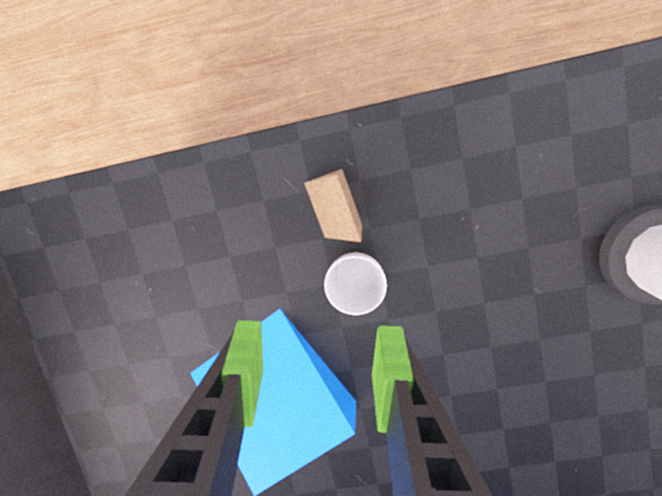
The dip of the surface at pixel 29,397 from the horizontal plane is 90 degrees.
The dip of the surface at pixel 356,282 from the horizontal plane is 0 degrees.
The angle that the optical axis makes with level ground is 76 degrees.
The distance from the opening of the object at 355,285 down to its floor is 0.035 m.
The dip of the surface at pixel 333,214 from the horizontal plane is 63 degrees.
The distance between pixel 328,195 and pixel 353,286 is 0.106 m.
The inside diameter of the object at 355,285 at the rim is 0.053 m.
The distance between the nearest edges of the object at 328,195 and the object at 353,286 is 0.017 m.
